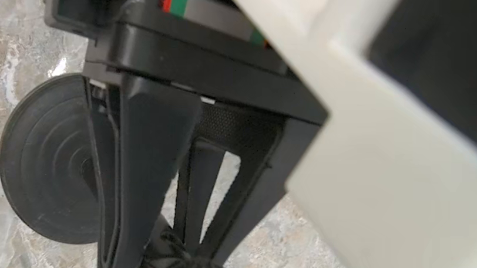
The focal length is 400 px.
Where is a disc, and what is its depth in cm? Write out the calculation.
Position in the image: (43, 146)
Edges: (38, 86), (54, 239)
Apparent size = √((54 − 38)² + (239 − 86)²) = 154 px
Real size ≈ 10.2 cm
Distance = focal length × real size / apparent size = 400 × 10.2 / 154 = 26.5 cm
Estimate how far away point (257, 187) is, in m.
0.126
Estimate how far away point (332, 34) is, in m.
0.059
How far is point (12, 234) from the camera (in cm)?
28.2
